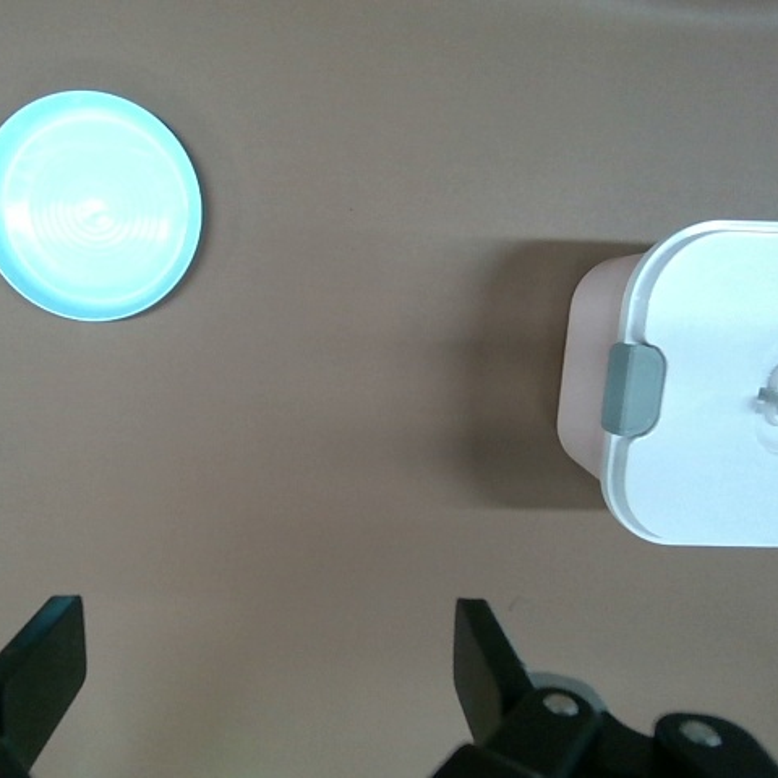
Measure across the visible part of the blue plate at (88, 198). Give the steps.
Actual span ≈ 18.5 cm
Edges: (89, 91), (89, 320)
Apparent span = 320 - 91 = 229 px
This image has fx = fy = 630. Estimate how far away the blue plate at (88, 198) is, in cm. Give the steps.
Depth = focal length · actual span / apparent span = 630 · 18.5 / 229 = 50.9 cm
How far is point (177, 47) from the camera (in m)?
0.52
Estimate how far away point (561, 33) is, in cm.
53.6
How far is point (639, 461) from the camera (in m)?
0.45
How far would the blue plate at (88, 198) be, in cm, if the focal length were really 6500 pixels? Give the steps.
Depth = focal length · actual span / apparent span = 6500 · 18.5 / 229 = 525.1 cm
